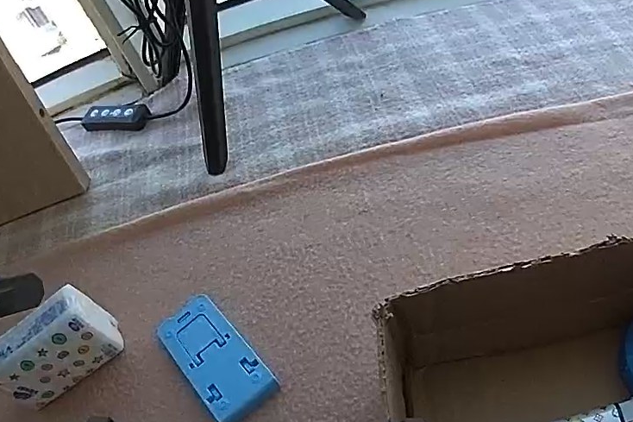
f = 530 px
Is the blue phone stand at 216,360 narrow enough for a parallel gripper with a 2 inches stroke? yes
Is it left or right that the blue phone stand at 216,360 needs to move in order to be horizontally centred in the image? right
